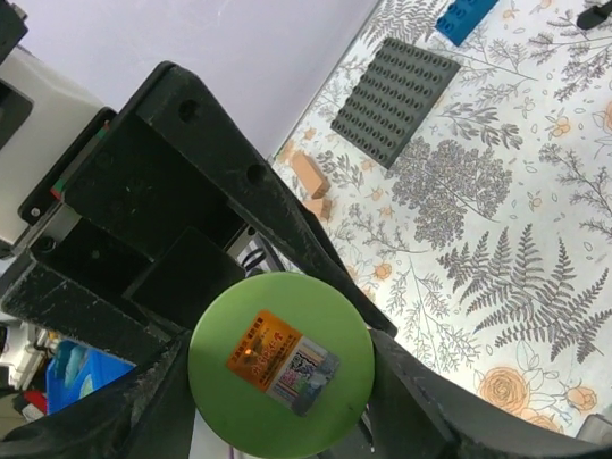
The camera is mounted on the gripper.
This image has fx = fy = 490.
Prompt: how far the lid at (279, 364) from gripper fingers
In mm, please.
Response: 24 mm

